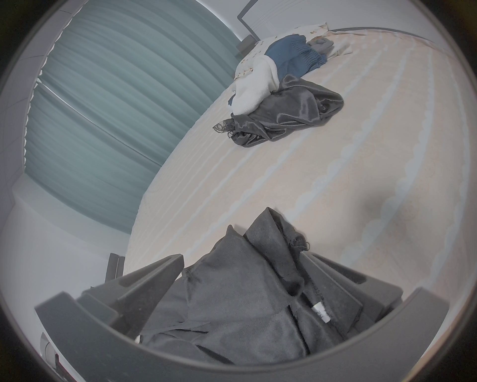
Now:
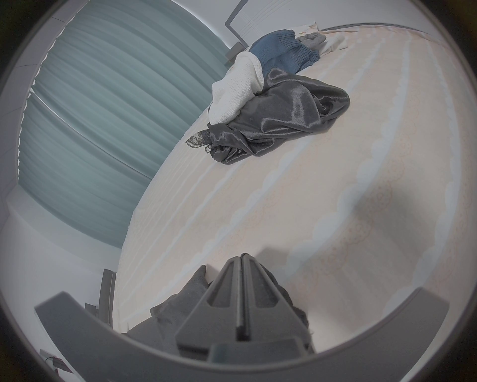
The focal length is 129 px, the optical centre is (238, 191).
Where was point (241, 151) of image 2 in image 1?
[259, 137]
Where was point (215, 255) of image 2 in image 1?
[240, 211]
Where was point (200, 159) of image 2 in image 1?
[220, 143]
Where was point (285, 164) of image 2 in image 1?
[293, 146]
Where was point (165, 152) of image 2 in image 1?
[174, 139]
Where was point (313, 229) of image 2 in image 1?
[311, 185]
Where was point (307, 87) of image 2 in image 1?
[312, 92]
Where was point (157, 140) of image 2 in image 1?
[167, 127]
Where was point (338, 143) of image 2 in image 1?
[331, 133]
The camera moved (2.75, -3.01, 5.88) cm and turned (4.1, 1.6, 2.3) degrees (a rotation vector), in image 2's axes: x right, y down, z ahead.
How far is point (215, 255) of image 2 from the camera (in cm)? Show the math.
Match in image 1: (240, 211)
Lens distortion: too large to triangulate
Depth: about 14.4 cm
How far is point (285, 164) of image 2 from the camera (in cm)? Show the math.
Match in image 1: (293, 146)
Lens distortion: too large to triangulate
Depth: about 13.9 cm
